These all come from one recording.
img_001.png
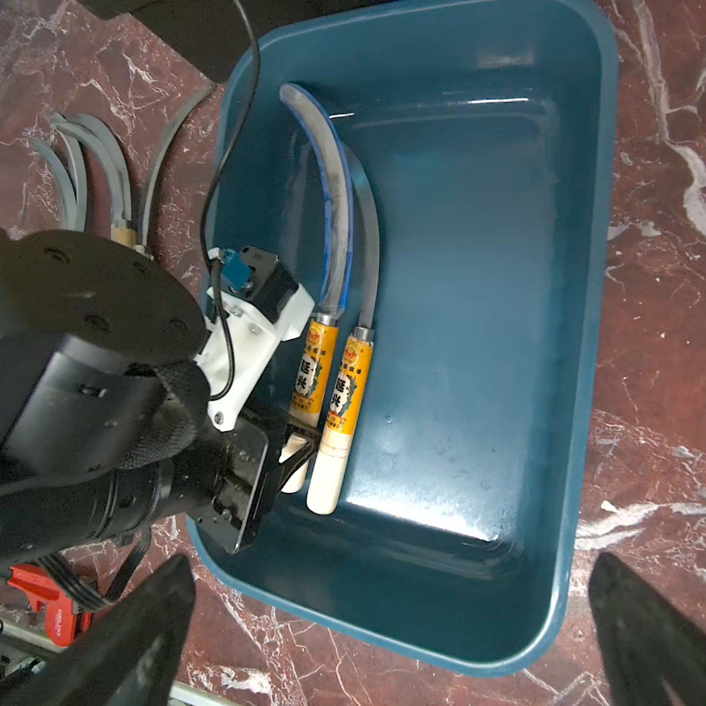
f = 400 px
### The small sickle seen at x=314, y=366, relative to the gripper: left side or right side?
left

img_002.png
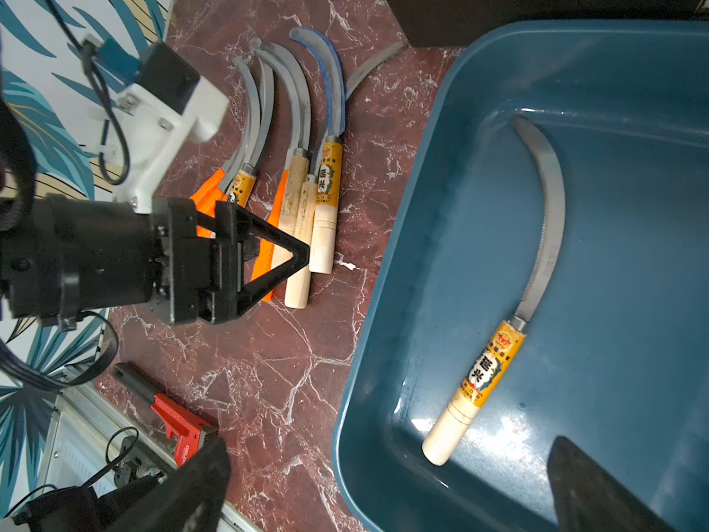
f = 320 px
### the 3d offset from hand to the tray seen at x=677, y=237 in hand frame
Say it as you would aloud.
twenty-one centimetres to the right, one centimetre up, fifteen centimetres forward

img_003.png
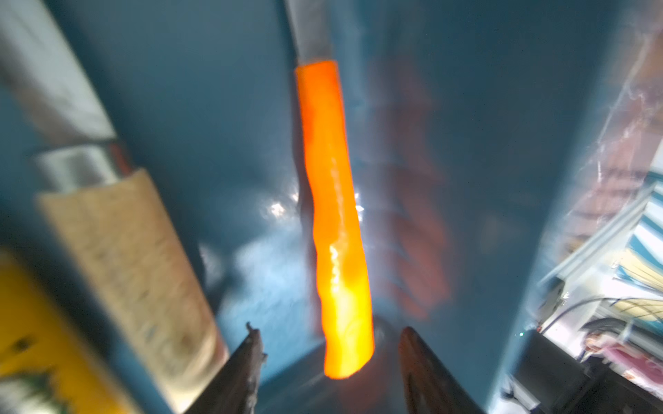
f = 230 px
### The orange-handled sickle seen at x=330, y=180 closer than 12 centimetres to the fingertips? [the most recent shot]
yes

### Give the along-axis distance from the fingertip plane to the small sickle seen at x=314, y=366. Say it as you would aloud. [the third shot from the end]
twenty centimetres

